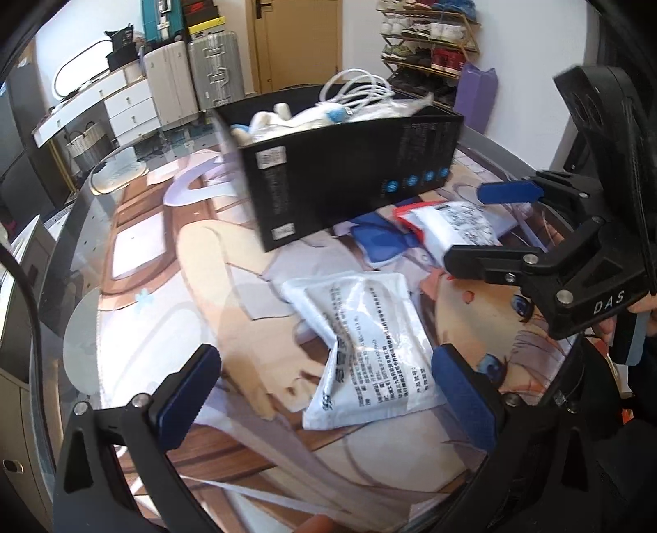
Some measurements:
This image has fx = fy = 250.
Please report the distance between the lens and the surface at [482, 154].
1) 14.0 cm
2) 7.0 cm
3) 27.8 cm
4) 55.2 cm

3

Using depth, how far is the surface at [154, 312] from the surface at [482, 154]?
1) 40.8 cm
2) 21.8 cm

1

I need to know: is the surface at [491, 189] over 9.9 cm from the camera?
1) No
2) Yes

2

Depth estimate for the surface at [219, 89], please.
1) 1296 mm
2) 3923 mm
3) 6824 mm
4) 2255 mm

1

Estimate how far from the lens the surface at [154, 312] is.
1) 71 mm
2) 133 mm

2

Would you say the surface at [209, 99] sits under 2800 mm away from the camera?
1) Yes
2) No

1

